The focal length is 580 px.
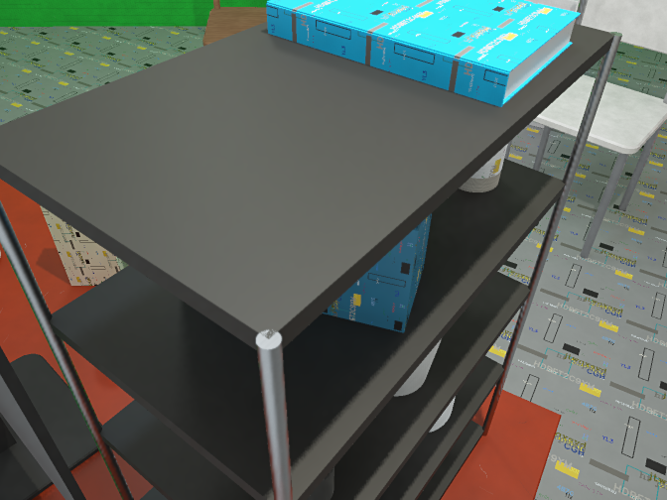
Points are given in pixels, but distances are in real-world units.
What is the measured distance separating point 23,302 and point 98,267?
13.6 centimetres

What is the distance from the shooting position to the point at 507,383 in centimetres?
165.0

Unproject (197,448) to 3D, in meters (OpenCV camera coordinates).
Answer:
(-0.078, 0.113, 0.334)

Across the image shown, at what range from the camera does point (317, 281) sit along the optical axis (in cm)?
23.1

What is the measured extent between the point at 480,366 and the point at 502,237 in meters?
0.288

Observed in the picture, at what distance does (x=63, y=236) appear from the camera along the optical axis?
942 millimetres

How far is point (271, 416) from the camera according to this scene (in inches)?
9.13

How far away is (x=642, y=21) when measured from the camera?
1.916 metres

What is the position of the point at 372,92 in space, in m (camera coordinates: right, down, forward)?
(0.024, -0.096, 0.357)

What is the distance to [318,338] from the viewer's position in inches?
15.17

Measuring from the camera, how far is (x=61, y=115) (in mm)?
329

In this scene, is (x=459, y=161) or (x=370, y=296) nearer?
(x=459, y=161)

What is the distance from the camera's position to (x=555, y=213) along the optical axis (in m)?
0.548

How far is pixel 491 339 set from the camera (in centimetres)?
56.3

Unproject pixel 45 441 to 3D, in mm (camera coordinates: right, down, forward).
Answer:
(-220, 147, 452)

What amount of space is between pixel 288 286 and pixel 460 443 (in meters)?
0.632

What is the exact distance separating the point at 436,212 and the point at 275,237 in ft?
0.872

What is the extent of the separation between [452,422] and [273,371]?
1.593 ft

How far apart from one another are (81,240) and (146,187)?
741mm
